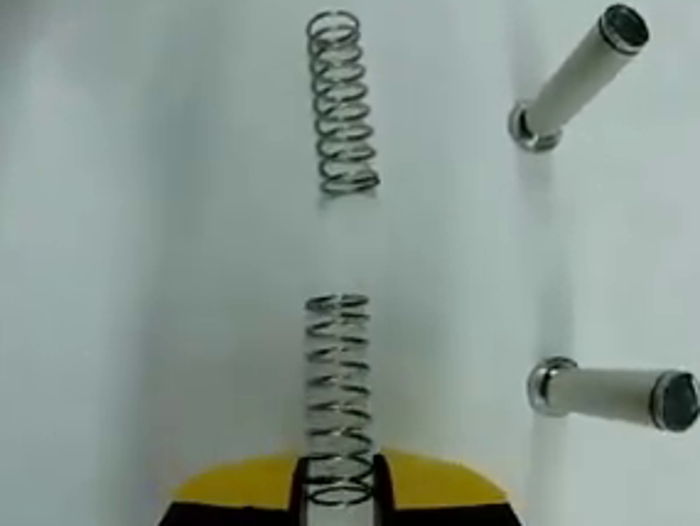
Please verify whether the lens is less than 0.06 meters from the held spring at pixel x=340, y=374. Write 1 for yes and 0 for no. -> 0
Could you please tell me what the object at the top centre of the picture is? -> A metal coil spring
Please tell me the depth of the loose spring at pixel x=347, y=104 as seen from the camera. Report lengths in metres. -> Approximately 0.146 meters.
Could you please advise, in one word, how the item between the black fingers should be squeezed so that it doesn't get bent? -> Gently
How far is the held spring at pixel x=340, y=374 from the loose spring at pixel x=347, y=104 (metres)? -> Approximately 0.076 meters.
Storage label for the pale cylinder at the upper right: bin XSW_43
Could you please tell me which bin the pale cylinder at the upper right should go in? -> Bin XSW_43
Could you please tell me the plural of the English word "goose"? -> Geese
Camera-to-point at x=57, y=97 range (metres)? -> Approximately 0.143 meters.
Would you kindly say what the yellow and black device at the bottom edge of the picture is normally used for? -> It is normally used for gripping and holding objects.
